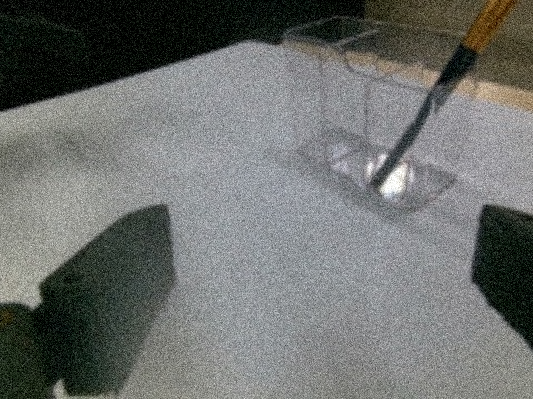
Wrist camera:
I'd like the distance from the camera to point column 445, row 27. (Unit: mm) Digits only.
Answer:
1355
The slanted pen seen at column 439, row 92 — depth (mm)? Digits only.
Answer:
189
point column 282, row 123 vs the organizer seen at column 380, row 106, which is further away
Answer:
point column 282, row 123
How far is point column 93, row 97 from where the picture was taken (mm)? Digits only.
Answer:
504
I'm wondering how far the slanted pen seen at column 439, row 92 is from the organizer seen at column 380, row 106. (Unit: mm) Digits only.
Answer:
36
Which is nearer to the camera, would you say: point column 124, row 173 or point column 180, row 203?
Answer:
point column 180, row 203
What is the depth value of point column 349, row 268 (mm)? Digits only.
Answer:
207
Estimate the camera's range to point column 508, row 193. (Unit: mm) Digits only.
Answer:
238
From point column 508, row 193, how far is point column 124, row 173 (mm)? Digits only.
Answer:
307
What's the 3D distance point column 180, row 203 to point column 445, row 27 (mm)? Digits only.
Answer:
1481
